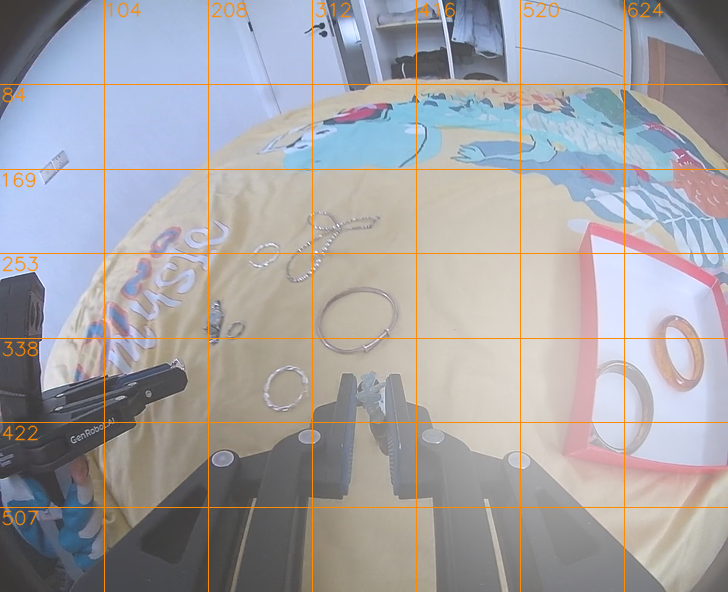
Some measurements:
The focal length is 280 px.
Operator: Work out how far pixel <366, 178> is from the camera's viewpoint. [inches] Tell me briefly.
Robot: Its depth is about 14.4 inches.
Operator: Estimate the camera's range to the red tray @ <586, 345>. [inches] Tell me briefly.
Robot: The camera is 6.2 inches from the red tray @ <586, 345>.
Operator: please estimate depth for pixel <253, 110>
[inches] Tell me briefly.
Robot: About 67.5 inches from the camera.
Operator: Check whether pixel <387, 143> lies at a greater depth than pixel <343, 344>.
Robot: Yep.
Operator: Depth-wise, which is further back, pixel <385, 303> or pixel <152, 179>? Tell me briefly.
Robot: That would be pixel <152, 179>.
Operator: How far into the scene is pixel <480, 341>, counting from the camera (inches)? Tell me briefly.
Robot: Looks like 7.8 inches.
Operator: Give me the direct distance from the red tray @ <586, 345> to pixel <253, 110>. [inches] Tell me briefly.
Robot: Estimated: 99.8 inches.
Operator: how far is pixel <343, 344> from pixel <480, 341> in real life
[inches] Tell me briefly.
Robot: roughly 4.2 inches
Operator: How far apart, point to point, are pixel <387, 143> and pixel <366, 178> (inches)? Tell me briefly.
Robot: Roughly 5.8 inches.
